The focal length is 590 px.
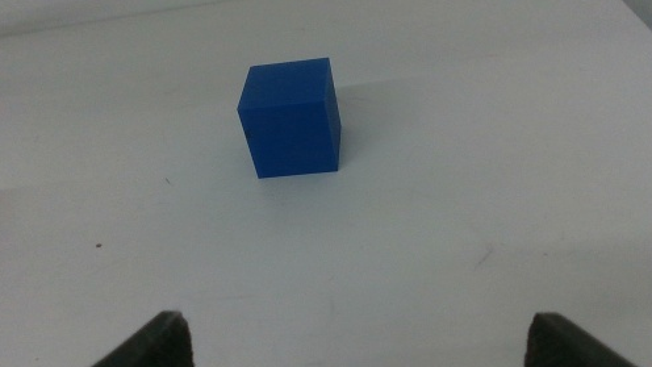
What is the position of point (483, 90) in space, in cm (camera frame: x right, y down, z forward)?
(10.6, -6.3, 40.5)

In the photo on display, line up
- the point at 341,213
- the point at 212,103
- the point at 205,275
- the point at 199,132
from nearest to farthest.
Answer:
the point at 205,275, the point at 341,213, the point at 199,132, the point at 212,103

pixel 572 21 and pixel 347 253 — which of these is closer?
pixel 347 253

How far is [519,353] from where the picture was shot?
9.51 inches

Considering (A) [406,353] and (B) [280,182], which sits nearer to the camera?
(A) [406,353]

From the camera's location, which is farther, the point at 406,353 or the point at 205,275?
the point at 205,275

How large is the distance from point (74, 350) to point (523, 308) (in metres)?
0.21

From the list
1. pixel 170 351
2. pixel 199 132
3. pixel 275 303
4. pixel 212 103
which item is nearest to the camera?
pixel 170 351

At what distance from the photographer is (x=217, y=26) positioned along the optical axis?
22.61 inches

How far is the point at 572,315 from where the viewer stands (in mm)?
252

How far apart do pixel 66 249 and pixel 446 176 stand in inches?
8.76

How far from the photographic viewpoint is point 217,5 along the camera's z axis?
62.2 centimetres

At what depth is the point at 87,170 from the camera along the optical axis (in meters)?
0.41

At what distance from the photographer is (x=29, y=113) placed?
490 millimetres

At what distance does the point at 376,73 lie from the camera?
448 mm

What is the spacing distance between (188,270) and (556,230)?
18.7 cm

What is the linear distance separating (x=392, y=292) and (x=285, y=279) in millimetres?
54

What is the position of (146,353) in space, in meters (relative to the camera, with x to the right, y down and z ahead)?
(-0.029, 0.027, 0.094)

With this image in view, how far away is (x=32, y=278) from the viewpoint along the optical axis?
12.86 inches

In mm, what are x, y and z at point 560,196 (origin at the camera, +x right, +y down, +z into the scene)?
(121, 7, 310)

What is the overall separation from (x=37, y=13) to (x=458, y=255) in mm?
550

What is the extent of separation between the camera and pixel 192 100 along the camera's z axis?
46.2 centimetres

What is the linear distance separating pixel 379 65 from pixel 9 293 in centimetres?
29.4
